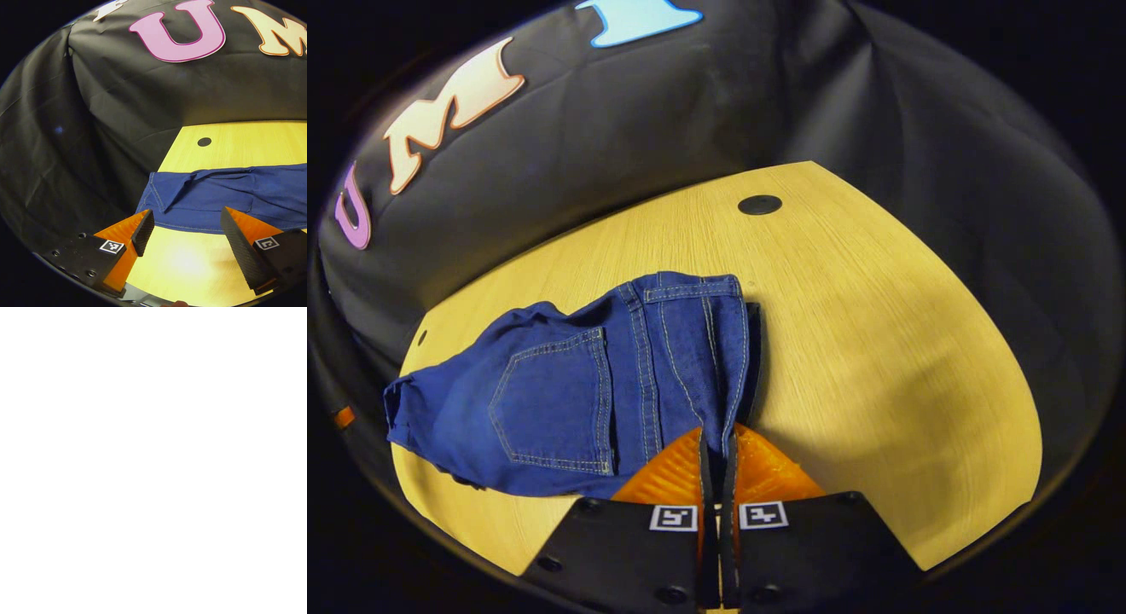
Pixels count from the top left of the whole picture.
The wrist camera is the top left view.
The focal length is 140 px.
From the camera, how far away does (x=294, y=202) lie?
5.34 inches

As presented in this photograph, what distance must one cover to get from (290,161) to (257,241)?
32.6 centimetres

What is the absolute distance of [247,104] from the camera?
335mm

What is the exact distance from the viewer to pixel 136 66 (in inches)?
14.90

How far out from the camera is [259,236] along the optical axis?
0.055 metres

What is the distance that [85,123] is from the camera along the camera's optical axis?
0.651m

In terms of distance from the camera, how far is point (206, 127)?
0.478 meters

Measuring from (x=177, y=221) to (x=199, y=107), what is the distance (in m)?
0.406

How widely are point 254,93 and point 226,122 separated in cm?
16.9

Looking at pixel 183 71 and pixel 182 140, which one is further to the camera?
pixel 182 140

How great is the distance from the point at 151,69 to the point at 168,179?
396 millimetres

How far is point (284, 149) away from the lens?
0.245 metres

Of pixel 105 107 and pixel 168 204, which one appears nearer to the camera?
pixel 168 204

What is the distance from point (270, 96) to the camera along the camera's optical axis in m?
0.266

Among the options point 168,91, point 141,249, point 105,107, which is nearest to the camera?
point 141,249

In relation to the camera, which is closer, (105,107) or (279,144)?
(279,144)

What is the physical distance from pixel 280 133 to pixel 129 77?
1.846ft

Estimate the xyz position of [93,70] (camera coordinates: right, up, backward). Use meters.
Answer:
(-0.283, 0.396, -0.441)

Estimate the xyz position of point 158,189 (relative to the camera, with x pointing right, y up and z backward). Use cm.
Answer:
(1.0, -10.4, -33.8)

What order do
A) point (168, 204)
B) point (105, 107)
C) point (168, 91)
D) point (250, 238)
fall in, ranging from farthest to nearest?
point (105, 107) → point (168, 91) → point (168, 204) → point (250, 238)

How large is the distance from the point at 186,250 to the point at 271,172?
262 mm

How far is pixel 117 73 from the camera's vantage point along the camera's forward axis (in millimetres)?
424

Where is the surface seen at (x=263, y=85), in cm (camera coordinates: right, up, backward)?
(30.6, 23.8, -25.7)
